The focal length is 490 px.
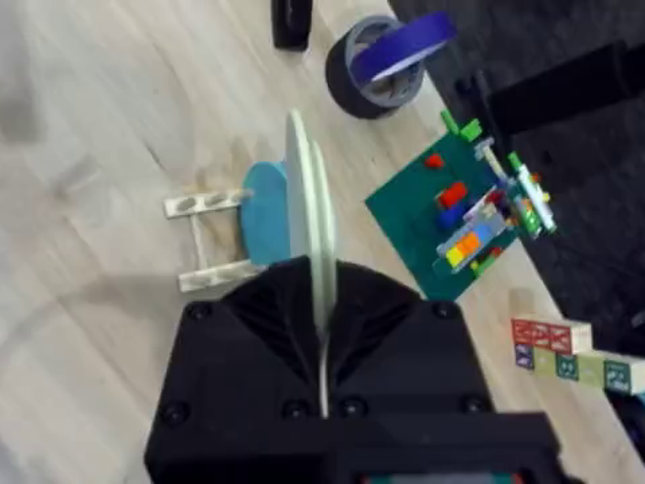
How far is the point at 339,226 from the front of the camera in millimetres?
520

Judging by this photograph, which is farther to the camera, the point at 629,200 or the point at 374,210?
the point at 629,200

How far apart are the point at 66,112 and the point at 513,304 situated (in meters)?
0.534

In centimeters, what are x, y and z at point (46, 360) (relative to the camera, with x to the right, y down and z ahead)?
(-22.9, 9.9, 40.7)

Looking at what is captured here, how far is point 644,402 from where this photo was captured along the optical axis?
174.3cm

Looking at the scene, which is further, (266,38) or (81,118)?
(266,38)

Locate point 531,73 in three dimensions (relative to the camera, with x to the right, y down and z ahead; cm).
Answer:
(77.2, -62.5, 181.4)

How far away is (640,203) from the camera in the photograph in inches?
82.77

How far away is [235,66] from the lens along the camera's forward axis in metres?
0.480

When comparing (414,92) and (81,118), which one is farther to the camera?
(414,92)

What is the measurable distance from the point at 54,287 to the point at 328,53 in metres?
0.351

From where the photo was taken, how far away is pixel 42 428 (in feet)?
1.326

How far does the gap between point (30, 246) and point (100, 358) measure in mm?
110

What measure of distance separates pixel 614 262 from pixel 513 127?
0.836m

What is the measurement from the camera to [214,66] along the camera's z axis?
1.545 feet

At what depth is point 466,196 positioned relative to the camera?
0.574 meters

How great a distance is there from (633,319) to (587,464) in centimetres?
169.6

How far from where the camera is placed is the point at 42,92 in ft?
1.347

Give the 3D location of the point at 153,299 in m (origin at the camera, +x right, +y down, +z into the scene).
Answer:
(-0.152, 0.051, 0.443)

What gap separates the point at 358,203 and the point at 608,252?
73.48 inches

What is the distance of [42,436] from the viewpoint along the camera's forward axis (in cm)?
40.4

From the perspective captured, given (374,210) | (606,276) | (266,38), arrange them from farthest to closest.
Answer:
(606,276) > (374,210) > (266,38)

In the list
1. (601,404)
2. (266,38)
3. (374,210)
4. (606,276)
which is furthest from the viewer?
(606,276)
